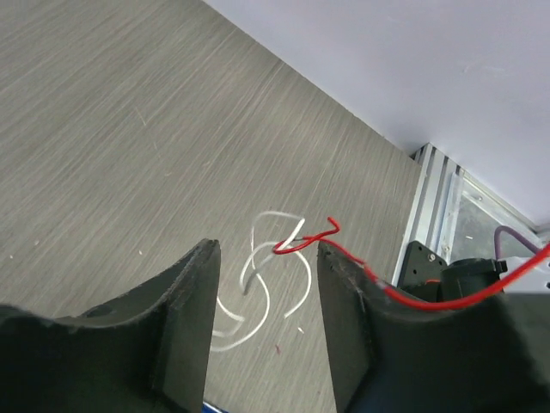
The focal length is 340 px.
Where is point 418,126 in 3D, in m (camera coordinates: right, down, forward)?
(0.253, -0.145, 0.593)

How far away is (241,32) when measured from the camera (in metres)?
0.522

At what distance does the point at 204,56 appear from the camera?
47.4cm

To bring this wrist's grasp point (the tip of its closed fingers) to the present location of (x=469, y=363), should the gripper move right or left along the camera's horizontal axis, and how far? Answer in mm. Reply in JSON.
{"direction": "right", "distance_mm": 28}

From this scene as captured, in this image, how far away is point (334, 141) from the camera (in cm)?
51.6

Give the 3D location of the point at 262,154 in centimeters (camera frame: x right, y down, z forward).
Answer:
(-1.8, -7.2, 45.0)

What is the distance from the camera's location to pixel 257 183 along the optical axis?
430mm

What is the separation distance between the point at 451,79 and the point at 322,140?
0.219 metres

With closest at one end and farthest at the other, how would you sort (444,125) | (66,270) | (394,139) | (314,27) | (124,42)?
1. (66,270)
2. (124,42)
3. (314,27)
4. (444,125)
5. (394,139)

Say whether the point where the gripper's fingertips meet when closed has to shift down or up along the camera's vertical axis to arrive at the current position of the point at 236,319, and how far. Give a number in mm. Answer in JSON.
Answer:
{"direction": "down", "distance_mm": 99}

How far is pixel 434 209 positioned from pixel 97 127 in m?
0.499

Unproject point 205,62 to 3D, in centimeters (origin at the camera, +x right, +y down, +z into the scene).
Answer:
(-9.8, -20.4, 47.1)

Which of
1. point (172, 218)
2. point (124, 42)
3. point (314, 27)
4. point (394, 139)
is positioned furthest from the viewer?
point (394, 139)

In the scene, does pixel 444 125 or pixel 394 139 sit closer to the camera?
pixel 444 125

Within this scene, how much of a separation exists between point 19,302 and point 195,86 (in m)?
0.313

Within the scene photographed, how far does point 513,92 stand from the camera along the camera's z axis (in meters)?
0.489

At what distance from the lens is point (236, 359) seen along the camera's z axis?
13.44 inches

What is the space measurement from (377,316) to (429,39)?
52.7 centimetres

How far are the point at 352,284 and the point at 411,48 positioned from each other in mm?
512

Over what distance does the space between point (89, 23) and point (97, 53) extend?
1.87 inches

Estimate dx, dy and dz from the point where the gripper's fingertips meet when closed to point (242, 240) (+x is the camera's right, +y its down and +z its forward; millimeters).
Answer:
(-35, 19, 243)

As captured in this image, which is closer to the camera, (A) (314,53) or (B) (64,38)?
(B) (64,38)

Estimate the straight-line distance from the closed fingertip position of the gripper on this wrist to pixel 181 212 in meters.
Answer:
0.248

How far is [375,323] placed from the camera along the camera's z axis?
0.067 m

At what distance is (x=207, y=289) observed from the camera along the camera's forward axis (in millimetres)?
119

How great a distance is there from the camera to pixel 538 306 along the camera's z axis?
0.035m

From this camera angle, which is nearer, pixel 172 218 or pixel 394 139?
pixel 172 218
